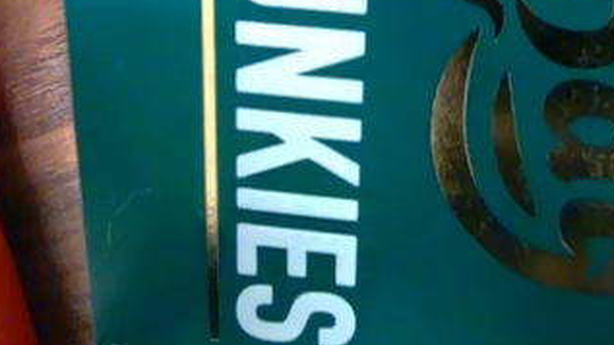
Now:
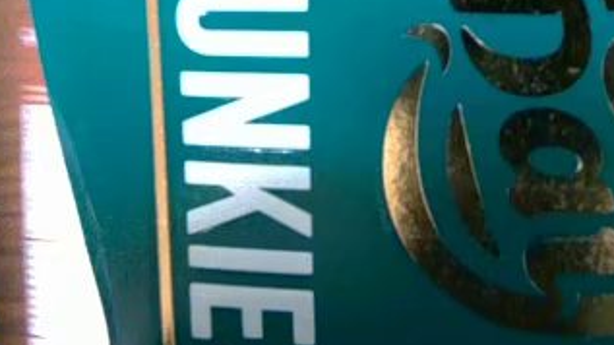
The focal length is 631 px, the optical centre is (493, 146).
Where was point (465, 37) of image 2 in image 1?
moved
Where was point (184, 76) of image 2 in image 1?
moved
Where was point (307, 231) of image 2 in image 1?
moved
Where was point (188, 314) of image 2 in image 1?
moved
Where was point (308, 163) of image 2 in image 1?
moved
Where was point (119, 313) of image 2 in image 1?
moved
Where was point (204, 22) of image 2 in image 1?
moved
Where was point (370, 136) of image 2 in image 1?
moved
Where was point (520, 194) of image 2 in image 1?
moved
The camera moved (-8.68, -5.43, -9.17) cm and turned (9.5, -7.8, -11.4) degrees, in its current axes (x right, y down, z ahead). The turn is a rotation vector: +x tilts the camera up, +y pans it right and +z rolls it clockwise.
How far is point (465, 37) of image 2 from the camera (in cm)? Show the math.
Match in image 1: it moved, so can't triangulate
Depth by eye ≈ 5.0 cm
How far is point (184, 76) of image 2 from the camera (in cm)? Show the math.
Match in image 1: it moved, so can't triangulate
Depth by eye ≈ 5.2 cm
